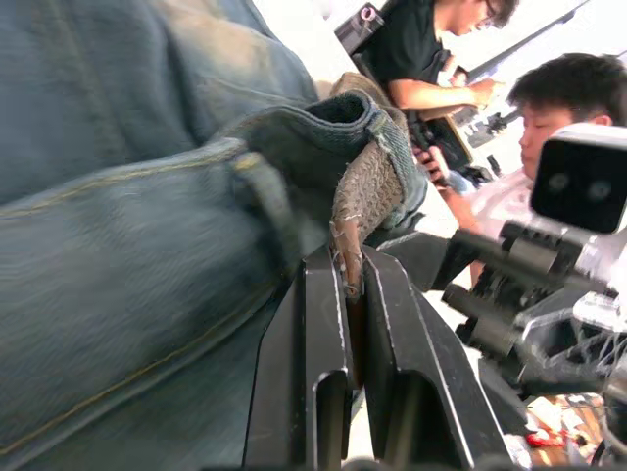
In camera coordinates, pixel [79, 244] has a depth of 9.5 centimetres.
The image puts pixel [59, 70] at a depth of 12.7 centimetres.
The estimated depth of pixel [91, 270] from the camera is 9.3 centimetres.
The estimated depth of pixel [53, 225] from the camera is 9.4 centimetres.
